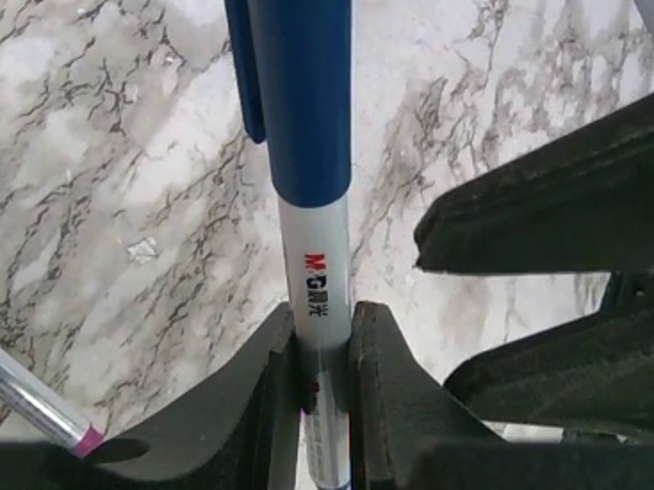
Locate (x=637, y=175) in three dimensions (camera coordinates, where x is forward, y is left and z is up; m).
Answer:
(0.105, -0.048, 0.011)

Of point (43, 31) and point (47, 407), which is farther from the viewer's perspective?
point (43, 31)

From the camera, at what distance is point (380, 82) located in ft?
1.120

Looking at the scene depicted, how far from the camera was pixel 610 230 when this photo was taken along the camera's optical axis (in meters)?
0.117

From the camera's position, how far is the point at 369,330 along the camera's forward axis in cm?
12.3

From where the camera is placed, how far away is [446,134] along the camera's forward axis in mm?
373

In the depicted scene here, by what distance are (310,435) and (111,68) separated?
0.531 ft

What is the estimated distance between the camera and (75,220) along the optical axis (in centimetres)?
22.8

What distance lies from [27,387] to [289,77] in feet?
0.523

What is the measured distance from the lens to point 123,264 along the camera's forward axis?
23.8 cm

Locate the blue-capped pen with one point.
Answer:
[300,45]

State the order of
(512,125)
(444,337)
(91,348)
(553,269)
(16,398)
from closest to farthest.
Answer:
(553,269)
(16,398)
(91,348)
(444,337)
(512,125)

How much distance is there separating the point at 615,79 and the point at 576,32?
0.066m

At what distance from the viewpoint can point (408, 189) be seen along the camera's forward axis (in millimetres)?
346

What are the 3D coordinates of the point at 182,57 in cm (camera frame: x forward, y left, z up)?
(26.4, 5.4, 7.0)

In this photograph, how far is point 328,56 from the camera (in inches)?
3.04

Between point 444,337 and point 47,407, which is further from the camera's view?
point 444,337

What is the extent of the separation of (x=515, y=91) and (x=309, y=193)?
37.1 centimetres
